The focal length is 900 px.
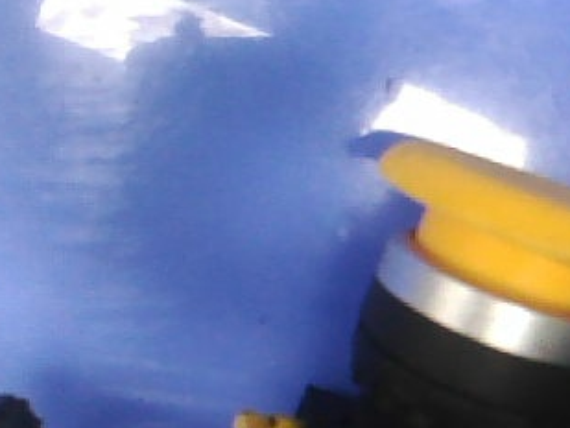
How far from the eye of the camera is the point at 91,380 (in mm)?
135

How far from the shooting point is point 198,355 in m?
0.14

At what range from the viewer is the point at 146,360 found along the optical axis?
0.442 feet

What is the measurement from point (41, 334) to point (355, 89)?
0.06 m

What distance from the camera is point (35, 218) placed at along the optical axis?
0.434ft

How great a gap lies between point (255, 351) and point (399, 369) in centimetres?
3.3

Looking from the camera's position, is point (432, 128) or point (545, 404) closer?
point (545, 404)

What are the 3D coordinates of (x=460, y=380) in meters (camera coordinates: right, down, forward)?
(0.020, 0.019, 0.103)

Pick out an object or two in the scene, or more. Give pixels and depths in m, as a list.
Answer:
- button (486, 338): 0.102 m

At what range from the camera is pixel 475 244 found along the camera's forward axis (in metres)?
0.10

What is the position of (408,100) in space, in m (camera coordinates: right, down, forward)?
(0.018, -0.016, 0.130)

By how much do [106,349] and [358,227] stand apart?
4.2cm

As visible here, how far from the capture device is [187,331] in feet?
0.44

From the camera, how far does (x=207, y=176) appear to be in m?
0.13

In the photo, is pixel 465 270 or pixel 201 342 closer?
pixel 465 270

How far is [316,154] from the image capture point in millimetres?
131
